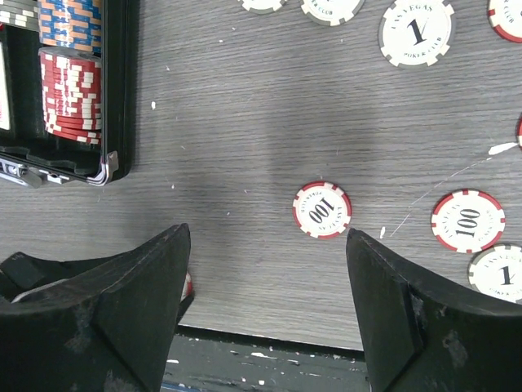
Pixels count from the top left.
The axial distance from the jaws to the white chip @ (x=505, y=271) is 19 millimetres.
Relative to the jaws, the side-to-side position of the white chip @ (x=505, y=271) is 145 millimetres right.
